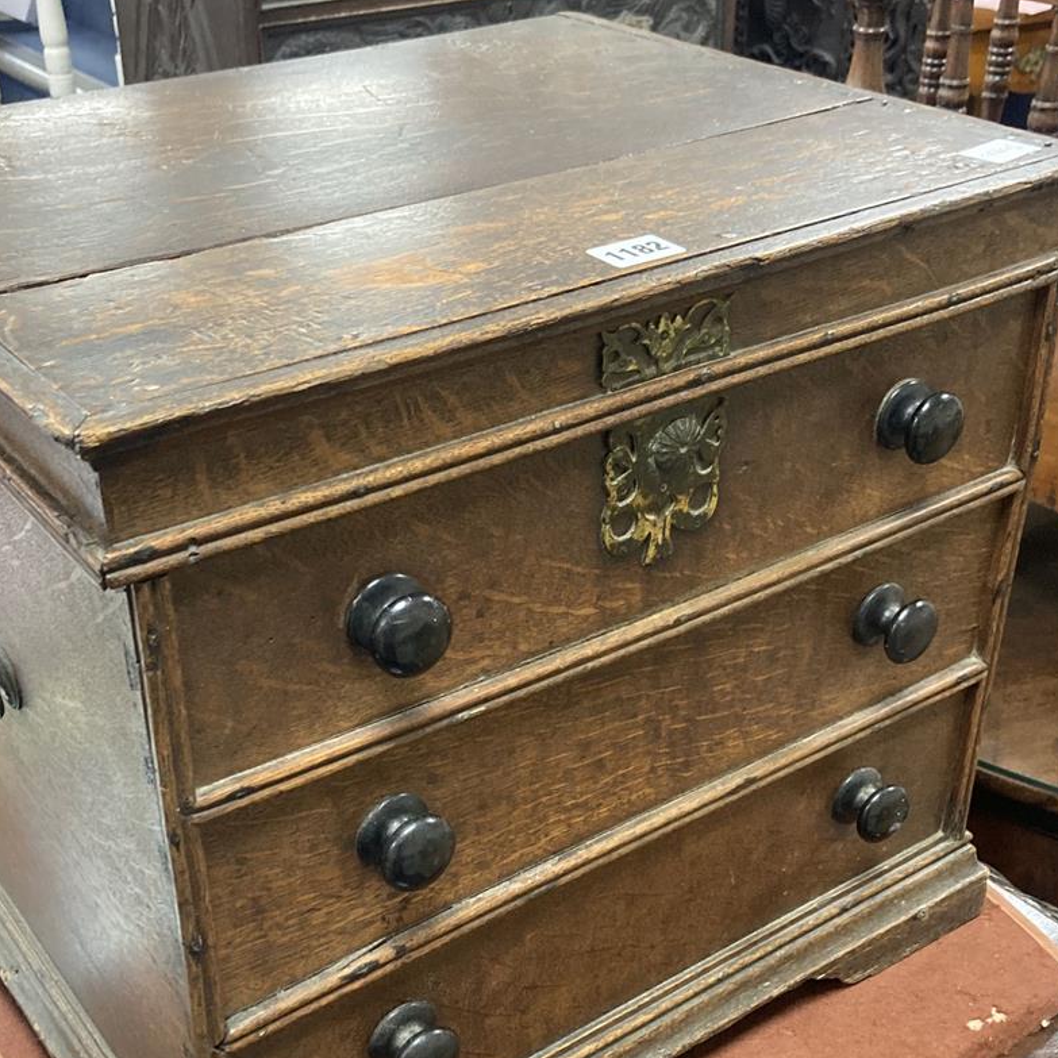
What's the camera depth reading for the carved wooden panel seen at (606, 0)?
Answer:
229 cm
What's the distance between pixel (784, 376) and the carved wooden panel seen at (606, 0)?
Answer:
109 cm
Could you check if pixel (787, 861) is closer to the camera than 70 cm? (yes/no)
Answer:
no
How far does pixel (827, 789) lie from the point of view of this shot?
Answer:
147 cm
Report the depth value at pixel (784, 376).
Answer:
132 cm
